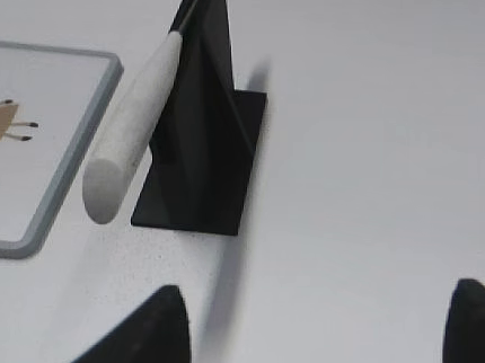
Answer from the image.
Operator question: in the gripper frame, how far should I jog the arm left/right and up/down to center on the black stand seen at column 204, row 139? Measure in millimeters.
left: 77 mm; down: 43 mm

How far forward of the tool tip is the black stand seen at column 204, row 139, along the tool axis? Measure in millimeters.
about 282 mm

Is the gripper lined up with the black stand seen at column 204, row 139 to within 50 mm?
no

